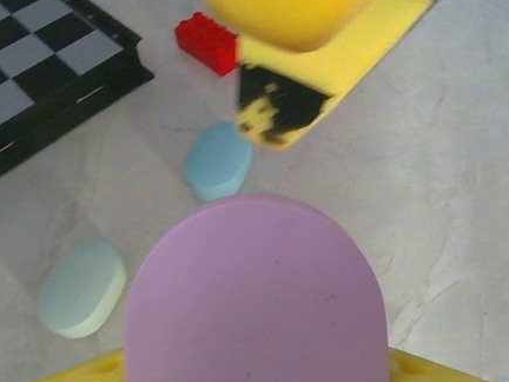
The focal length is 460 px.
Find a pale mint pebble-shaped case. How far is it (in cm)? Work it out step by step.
Location: (80, 292)
Edge pixels: (54, 332), (111, 245)
Span in the image = sqrt((111 - 54)^2 + (332 - 245)^2) = 104 px
Actual span: about 5.8 cm
Distance = focal length * actual span / span in the image = 460 * 5.8 / 104 = 25.7 cm
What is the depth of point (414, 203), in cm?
31.4
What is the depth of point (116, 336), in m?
0.278
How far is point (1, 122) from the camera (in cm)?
33.2
